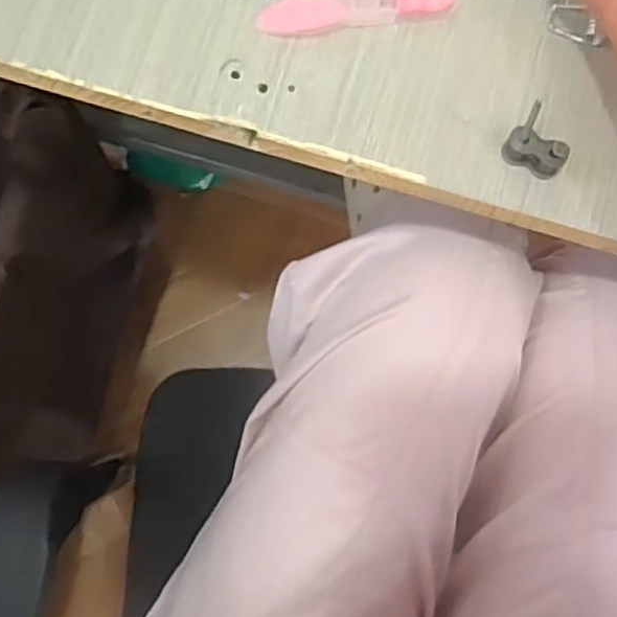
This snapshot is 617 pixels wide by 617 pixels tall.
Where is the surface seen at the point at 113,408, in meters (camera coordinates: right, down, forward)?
(-0.247, 0.130, 0.955)

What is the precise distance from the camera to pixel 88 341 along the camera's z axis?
0.83 m

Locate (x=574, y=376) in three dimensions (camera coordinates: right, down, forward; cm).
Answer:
(12.9, 3.3, 33.5)

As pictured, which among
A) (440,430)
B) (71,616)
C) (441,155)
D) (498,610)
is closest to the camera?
(441,155)

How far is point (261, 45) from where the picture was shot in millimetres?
293

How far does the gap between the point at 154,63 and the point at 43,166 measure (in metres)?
0.39

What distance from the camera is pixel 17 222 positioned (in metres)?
0.64

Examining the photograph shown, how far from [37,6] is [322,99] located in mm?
115

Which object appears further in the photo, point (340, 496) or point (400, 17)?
point (340, 496)

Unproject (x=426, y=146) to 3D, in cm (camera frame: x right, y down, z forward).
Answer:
(4.8, -6.4, 28.6)

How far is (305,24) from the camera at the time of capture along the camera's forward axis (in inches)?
11.51

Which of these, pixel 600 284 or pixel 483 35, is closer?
pixel 483 35

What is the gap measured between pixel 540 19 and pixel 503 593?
0.29m

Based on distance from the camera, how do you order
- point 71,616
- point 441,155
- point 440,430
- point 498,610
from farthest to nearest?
point 71,616, point 498,610, point 440,430, point 441,155

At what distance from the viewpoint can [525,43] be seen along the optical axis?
0.29 meters

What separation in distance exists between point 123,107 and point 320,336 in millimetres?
145

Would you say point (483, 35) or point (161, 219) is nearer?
point (483, 35)

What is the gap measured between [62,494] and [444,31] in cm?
30.8

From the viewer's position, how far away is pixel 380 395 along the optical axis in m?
0.34

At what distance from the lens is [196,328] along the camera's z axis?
1.03m

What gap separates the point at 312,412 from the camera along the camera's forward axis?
14.20 inches

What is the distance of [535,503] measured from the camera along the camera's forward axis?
0.36 metres
